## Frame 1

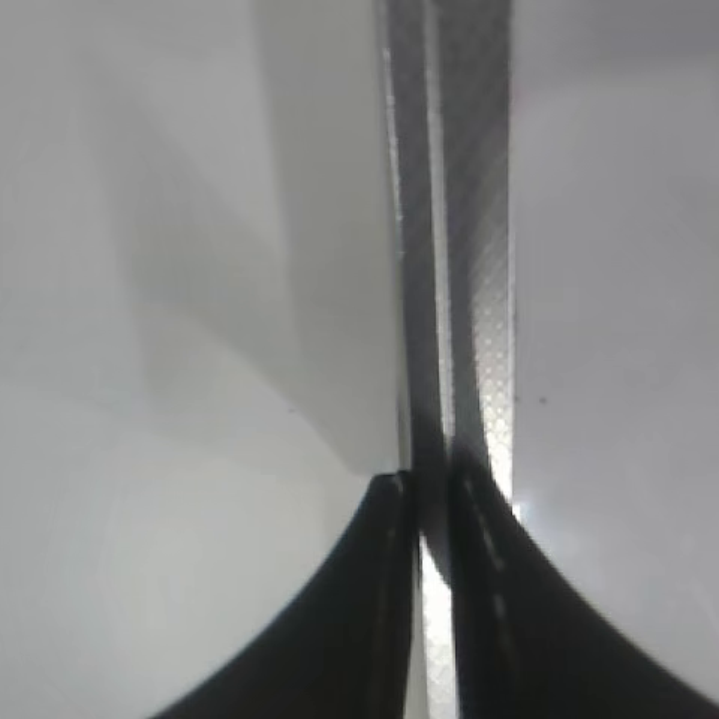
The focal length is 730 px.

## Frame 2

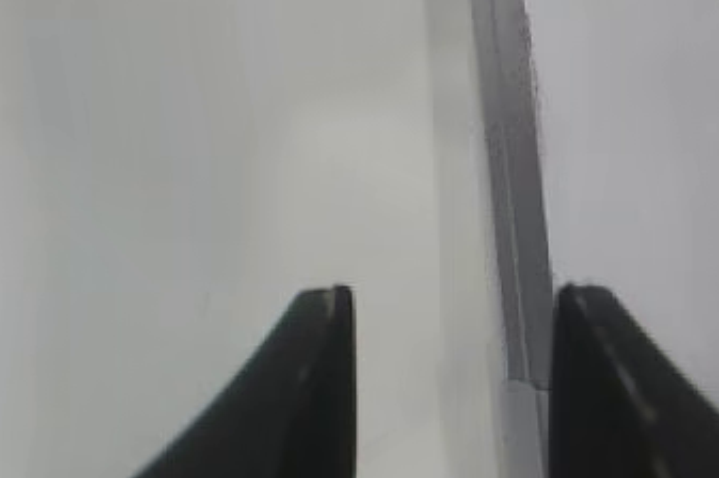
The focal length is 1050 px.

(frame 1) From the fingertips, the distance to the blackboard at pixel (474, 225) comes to 52 millimetres.
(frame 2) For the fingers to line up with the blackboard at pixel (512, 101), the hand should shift 26 millimetres to the right.
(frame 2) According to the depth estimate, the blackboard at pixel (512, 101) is 387 millimetres from the camera.
